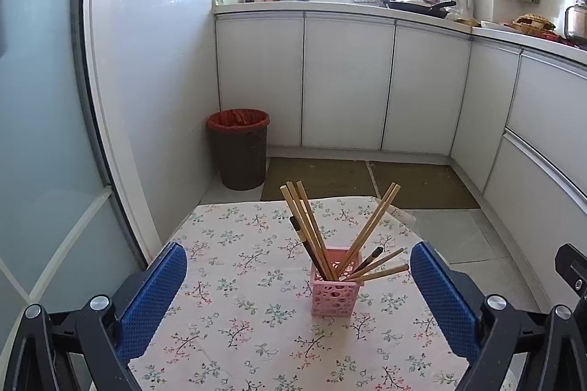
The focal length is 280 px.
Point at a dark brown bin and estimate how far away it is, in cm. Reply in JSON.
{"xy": [240, 148], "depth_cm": 105.0}
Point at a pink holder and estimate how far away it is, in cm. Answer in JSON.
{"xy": [335, 293], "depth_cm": 37.2}
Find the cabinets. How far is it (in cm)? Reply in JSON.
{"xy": [344, 82], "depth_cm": 116.6}
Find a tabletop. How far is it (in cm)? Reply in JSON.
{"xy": [255, 367], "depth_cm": 31.9}
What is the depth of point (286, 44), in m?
1.097
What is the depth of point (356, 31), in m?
1.051
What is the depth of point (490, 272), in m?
0.734
